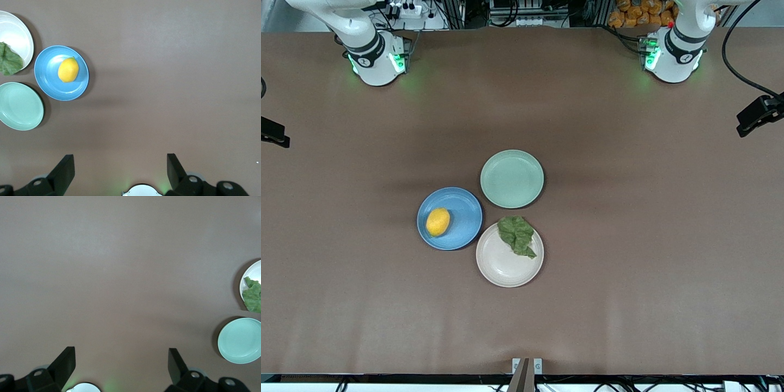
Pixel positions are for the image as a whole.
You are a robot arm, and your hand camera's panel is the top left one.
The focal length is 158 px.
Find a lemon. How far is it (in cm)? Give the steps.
Position in the image: (68, 69)
Endpoints: (68, 58), (68, 82)
Span in pixels = 82 − 58 = 24 px
Real span ≈ 8.0 cm
Distance from the camera = focal length × real span / span in pixels = 158 × 8.0 / 24 = 52.7 cm
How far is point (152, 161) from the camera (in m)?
0.670
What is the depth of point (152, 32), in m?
0.532
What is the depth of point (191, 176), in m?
0.109
